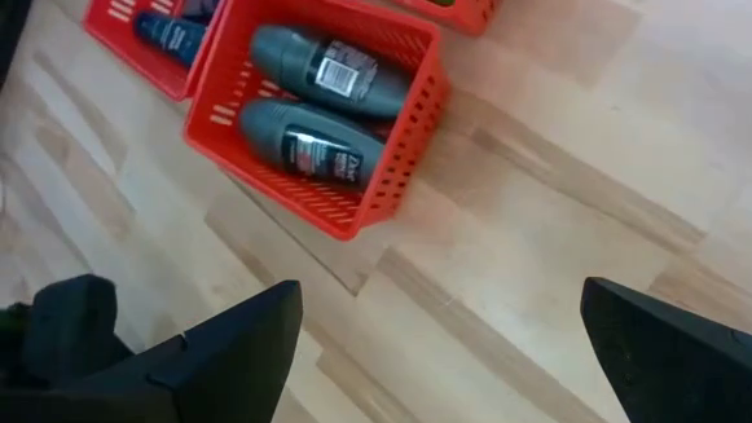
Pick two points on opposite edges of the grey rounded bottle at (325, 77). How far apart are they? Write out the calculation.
Real size ≈ 3.9 cm
Endpoints: (316, 103), (339, 40)
Apparent size = √((339 − 316)² + (103 − 40)²) = 67 px
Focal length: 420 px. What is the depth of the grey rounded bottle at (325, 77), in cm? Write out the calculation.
Distance = focal length × real size / apparent size = 420 × 3.9 / 67 = 24.4 cm
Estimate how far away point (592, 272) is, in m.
0.212
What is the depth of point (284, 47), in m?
0.251
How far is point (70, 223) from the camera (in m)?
0.437
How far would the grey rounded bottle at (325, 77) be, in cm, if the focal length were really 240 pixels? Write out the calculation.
Distance = focal length × real size / apparent size = 240 × 3.9 / 67 = 14.0 cm
